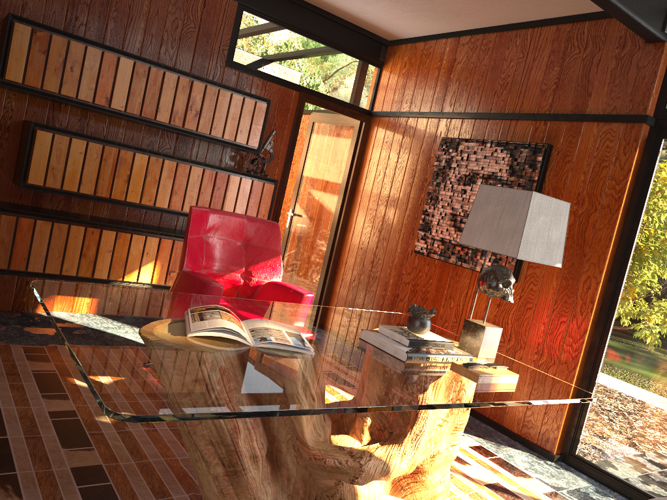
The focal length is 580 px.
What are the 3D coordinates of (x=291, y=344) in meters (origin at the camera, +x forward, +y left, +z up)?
(1.92, 0.14, -0.31)

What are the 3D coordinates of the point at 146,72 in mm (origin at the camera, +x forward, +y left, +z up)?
(3569, 1153, 1097)

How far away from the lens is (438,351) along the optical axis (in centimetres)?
225

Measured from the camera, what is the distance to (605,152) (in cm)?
326

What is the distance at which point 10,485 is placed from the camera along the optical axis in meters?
1.90

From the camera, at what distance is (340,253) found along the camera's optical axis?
5.10 m

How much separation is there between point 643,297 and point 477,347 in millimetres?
1189

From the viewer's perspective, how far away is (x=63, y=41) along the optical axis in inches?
129

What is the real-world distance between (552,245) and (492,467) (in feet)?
4.18

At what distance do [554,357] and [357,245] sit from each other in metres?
2.03

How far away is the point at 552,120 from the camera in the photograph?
3.54m

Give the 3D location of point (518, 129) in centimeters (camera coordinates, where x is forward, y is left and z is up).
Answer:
(375, -120, 78)

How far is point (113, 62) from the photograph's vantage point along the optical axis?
3.45 metres

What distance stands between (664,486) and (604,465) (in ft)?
0.99

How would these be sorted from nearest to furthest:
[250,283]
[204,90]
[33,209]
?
1. [250,283]
2. [33,209]
3. [204,90]

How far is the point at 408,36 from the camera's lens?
15.3 ft

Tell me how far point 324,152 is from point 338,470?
12.0ft

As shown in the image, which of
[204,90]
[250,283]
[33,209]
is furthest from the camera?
[204,90]

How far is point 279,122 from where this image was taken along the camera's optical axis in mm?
4509

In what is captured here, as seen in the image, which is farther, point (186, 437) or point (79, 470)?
point (79, 470)

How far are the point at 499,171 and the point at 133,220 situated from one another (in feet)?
8.21

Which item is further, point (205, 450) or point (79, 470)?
point (79, 470)

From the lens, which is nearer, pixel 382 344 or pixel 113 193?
pixel 382 344
